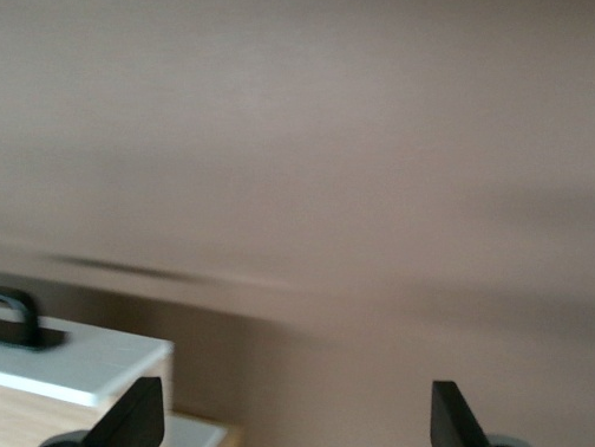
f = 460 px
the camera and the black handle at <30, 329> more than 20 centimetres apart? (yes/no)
yes
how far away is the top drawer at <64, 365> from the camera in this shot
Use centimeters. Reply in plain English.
The top drawer at <64, 365> sits about 30.8 centimetres away.
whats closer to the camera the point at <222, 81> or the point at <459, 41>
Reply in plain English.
The point at <459, 41> sits closer.
